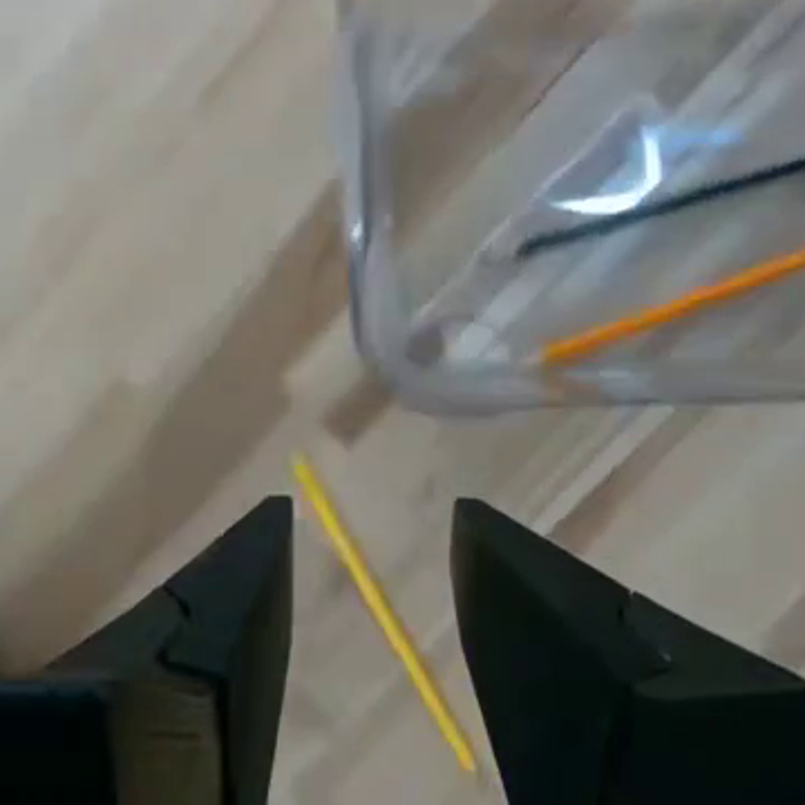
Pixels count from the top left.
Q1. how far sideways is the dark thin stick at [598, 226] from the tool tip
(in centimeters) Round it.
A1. right: 11 cm

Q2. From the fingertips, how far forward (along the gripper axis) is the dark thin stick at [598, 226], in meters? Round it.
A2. 0.22 m

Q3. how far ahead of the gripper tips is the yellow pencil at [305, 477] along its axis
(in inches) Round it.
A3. 8 in

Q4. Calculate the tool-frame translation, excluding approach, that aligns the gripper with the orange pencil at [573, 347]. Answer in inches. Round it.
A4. right: 4 in, then down: 1 in

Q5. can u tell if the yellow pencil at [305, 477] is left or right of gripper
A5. left

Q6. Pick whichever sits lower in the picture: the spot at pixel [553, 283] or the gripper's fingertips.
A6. the gripper's fingertips

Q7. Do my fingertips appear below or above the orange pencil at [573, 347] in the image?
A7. below

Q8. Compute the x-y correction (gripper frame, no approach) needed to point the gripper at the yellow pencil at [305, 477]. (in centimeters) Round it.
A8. left: 2 cm, then down: 9 cm

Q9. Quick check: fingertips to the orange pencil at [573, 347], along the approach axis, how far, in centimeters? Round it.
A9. 21 cm

